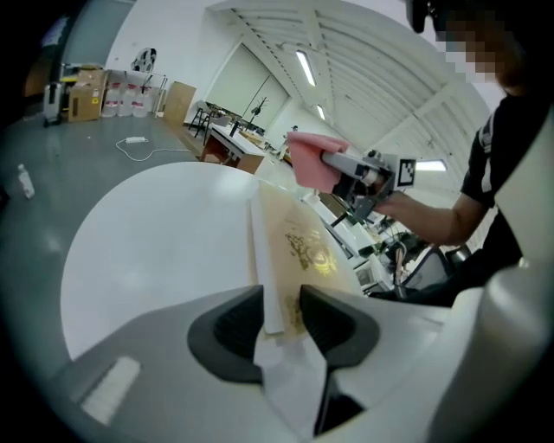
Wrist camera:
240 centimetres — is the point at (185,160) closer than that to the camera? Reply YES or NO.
YES
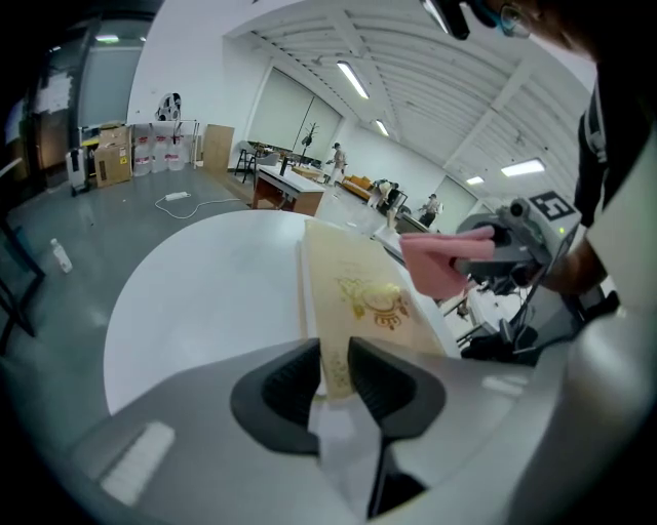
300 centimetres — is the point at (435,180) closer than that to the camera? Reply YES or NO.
NO
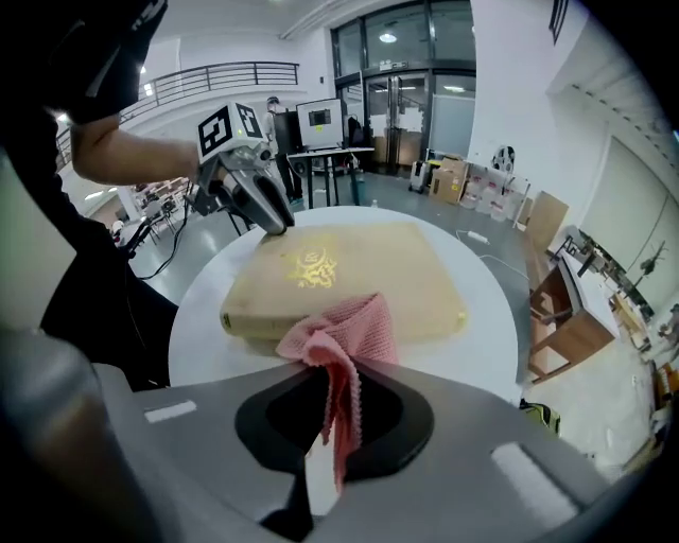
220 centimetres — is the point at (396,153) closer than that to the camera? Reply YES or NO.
NO
